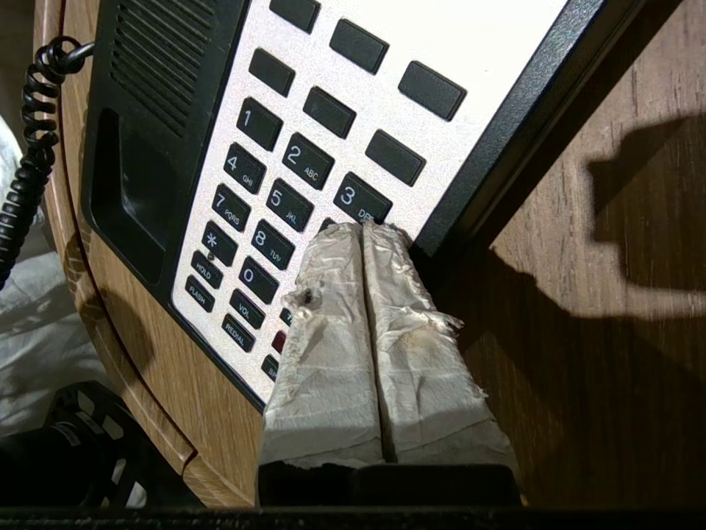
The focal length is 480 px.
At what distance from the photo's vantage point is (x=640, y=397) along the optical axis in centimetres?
13.8

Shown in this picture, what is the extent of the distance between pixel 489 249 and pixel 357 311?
0.076m

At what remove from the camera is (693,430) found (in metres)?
0.133

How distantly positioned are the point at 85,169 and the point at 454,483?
20.1 cm

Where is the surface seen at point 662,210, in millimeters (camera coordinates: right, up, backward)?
(79, 14, -127)

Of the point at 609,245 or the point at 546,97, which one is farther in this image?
the point at 609,245

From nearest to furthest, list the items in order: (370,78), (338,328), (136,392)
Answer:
1. (338,328)
2. (370,78)
3. (136,392)

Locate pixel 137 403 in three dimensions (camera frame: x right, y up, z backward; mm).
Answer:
(-124, -80, -264)

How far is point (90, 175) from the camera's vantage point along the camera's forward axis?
19.7 cm

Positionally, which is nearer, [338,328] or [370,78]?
[338,328]

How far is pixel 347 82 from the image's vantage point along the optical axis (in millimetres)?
116

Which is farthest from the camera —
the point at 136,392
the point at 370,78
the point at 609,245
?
the point at 136,392

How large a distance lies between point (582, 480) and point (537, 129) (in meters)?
0.111

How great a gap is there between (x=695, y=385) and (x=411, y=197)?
9.2cm

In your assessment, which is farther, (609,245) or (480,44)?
(609,245)

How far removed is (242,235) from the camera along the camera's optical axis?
152 millimetres

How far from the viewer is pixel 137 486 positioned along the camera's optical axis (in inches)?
18.06

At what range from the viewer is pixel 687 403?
13.3cm

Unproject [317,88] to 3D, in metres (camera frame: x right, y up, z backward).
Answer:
(-0.009, 0.045, -0.120)

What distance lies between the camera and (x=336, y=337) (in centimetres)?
8.5

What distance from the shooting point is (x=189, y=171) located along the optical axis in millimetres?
157

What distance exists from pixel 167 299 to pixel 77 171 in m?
0.131

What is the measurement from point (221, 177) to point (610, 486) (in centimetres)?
15.3
